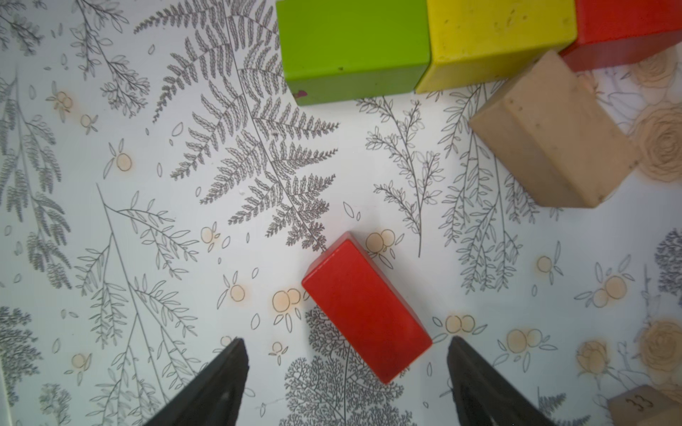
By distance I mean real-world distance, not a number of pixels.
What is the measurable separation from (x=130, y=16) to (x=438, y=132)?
0.567 ft

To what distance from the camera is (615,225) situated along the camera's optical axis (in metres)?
0.132

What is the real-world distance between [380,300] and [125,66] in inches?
6.81

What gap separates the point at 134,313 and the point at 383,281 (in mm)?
139

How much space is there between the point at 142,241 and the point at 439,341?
173mm

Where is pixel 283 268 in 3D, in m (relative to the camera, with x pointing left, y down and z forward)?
(0.034, 0.028, 0.132)

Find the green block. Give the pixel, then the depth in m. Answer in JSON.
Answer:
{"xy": [350, 47], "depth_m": 0.098}

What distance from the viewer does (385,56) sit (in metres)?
0.098

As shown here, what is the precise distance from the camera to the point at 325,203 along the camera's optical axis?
0.131 meters

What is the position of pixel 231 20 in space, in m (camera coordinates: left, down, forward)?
(0.060, -0.096, 0.126)

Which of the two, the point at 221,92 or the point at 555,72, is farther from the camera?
the point at 221,92

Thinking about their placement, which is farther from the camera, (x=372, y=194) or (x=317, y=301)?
(x=372, y=194)

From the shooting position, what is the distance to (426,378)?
136 mm

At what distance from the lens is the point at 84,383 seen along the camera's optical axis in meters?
0.134

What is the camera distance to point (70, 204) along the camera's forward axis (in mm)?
130

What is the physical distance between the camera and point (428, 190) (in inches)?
5.14

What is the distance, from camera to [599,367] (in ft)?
0.445

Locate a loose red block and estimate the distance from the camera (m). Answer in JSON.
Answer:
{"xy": [364, 306], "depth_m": 0.107}
